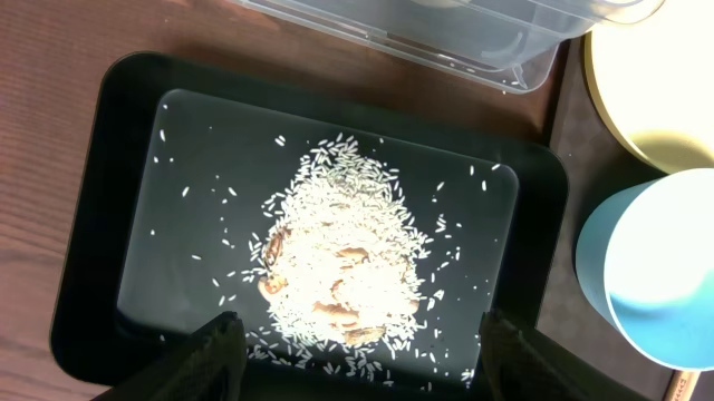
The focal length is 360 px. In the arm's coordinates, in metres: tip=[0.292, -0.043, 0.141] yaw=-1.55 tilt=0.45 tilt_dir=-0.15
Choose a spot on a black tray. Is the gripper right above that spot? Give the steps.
Black tray: at (105, 345)
Spot straight below the gripper: (339, 249)
Offset right in the image ≈ -0.147 m
Offset up in the image ≈ -0.061 m
Image right, in the arm's axes = (cos(yaw), sin(yaw)) = (cos(-1.55), sin(-1.55)) = (0.021, -1.000)
Image up, in the arm's axes = (-sin(yaw), cos(yaw)) = (1.000, 0.021)
Move = offset right × image right + offset up × image up = -0.147 × (0.021, -1.000) + (-0.061) × (1.000, 0.021) = (-0.064, 0.146) m
Target = tip + move = (0.292, -0.043) + (-0.064, 0.146) = (0.228, 0.103) m
Distance to move = √((-0.064)² + 0.146²) = 0.159 m
Lined up (within 0.02 m)? 0.159 ≥ 0.02, so no
